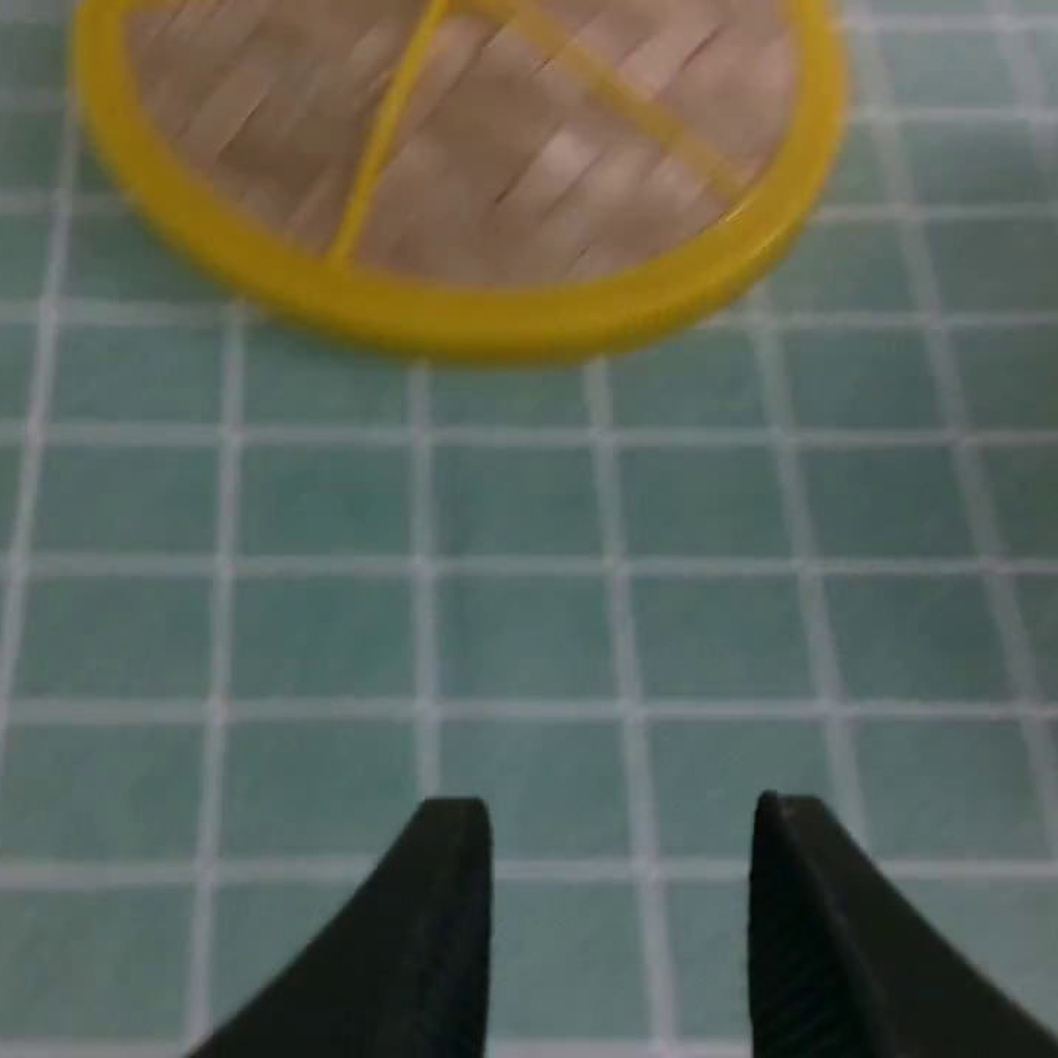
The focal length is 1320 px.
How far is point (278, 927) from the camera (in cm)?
29.5
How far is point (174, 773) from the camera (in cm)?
31.0
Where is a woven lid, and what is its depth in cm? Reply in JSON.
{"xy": [503, 144], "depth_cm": 36.9}
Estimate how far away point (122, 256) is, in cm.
37.8
